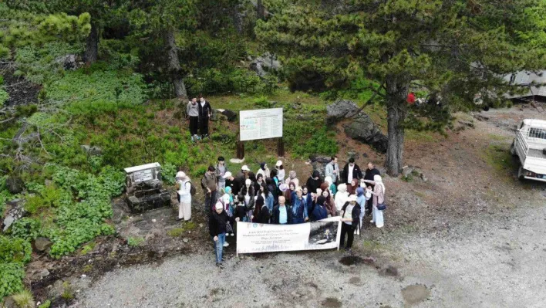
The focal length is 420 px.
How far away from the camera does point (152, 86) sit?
20.5m

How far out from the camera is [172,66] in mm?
19000

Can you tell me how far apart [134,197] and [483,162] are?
1362cm

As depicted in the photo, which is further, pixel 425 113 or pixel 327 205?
pixel 425 113

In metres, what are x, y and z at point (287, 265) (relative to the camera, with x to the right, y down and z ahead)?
(0.36, 2.79, 10.52)

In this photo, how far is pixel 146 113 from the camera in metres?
17.7

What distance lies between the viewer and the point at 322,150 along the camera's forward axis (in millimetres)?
16625

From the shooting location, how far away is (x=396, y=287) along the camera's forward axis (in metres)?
9.91

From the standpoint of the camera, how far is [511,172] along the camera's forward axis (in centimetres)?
1653

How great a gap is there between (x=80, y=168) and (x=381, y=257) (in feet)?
31.5

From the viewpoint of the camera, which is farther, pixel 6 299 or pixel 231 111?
pixel 231 111

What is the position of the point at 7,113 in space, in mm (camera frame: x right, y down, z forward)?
(-6486, -998, 10281)

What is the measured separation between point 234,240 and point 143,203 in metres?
3.10

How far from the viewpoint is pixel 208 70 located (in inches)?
881

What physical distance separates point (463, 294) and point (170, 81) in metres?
14.9

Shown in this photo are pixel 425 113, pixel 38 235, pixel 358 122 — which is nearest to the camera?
pixel 38 235

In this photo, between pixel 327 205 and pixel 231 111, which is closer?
pixel 327 205

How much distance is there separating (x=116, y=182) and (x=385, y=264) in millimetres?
8390

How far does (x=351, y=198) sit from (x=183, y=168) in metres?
6.73

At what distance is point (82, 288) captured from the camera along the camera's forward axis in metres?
9.59

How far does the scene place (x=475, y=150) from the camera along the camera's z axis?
59.7 feet

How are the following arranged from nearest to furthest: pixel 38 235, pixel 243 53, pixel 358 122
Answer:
pixel 38 235 → pixel 358 122 → pixel 243 53

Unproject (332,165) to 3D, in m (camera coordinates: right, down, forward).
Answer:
(1.83, 0.35, 12.89)
